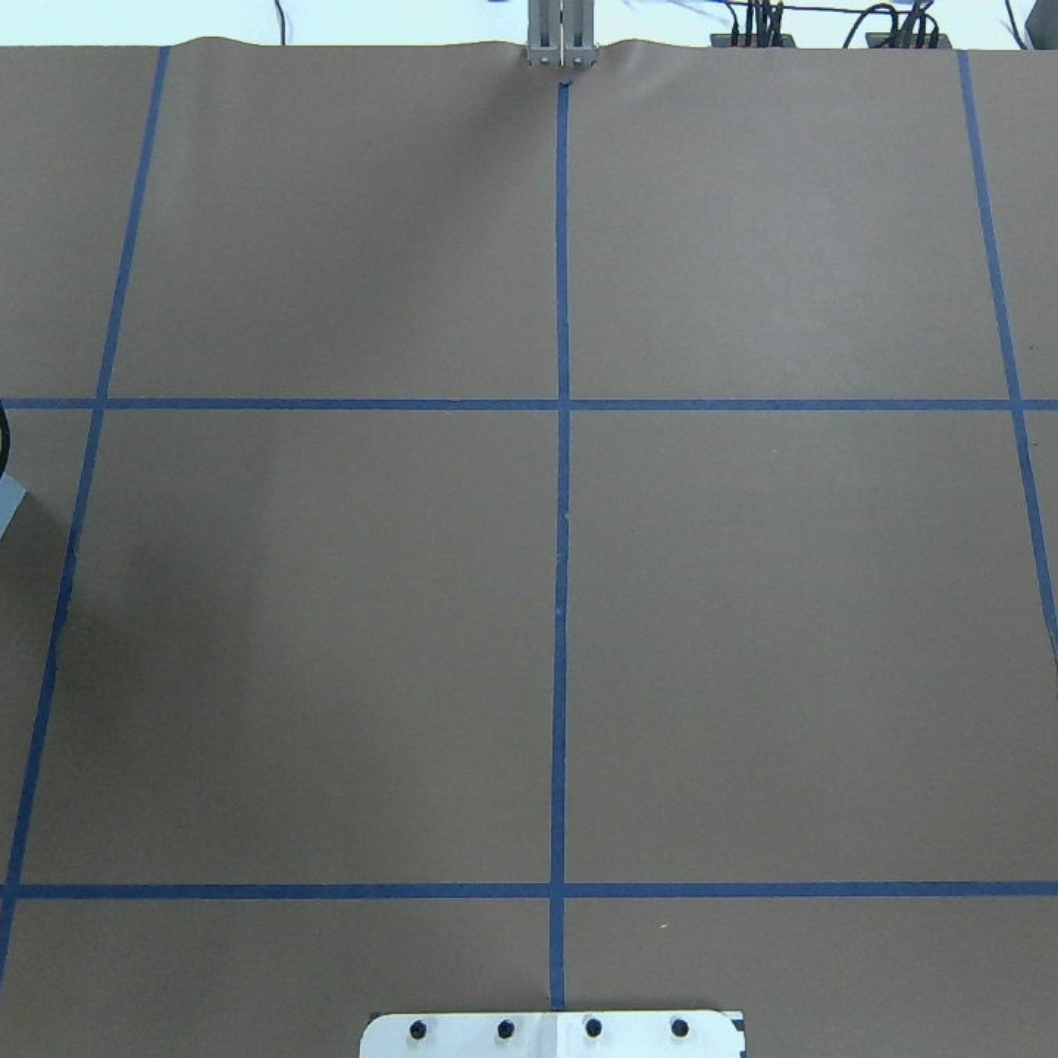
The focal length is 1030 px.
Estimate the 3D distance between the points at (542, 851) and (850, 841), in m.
0.231
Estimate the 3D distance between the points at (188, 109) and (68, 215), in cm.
15.6
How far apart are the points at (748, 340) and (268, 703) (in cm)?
51.5
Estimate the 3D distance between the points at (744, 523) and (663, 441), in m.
0.102
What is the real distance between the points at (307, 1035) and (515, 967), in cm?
15.1
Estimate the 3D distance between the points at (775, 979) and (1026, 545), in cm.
40.5
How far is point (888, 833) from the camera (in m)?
0.777
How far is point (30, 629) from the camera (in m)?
0.822
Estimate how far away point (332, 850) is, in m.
0.766
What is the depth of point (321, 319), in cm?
93.0
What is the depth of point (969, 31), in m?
1.195
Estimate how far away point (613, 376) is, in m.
0.910
